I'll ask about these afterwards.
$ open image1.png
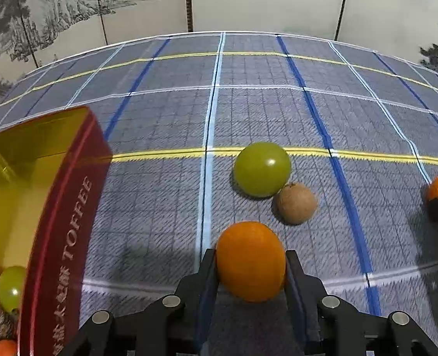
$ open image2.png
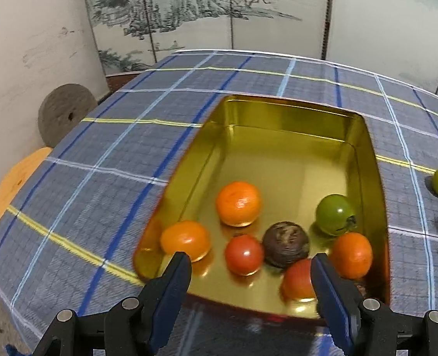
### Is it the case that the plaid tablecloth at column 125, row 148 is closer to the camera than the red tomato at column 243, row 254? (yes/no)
no

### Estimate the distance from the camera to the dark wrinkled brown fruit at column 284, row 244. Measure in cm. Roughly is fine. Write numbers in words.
seventeen centimetres

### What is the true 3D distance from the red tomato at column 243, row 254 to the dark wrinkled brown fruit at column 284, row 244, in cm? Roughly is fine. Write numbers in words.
three centimetres

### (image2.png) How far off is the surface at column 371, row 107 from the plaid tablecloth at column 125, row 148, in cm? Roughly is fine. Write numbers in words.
forty-one centimetres

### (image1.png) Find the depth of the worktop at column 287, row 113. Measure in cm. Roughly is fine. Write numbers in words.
twenty-two centimetres

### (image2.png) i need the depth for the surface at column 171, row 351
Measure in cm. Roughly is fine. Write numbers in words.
fourteen centimetres

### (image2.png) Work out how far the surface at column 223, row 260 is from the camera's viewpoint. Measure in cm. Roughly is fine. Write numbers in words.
nineteen centimetres

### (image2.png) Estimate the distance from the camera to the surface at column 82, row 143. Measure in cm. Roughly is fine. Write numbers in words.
thirty-five centimetres

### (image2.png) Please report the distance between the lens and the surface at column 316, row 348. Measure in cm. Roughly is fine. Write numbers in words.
thirteen centimetres

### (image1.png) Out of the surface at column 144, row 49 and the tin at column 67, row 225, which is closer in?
the tin at column 67, row 225

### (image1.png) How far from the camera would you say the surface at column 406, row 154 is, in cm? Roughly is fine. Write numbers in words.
eighteen centimetres

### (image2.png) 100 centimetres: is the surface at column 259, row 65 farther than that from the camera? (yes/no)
no

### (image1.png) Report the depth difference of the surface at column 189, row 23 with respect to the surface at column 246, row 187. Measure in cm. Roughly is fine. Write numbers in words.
fifty-two centimetres

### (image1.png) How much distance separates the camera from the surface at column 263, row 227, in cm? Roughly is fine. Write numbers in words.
ten centimetres

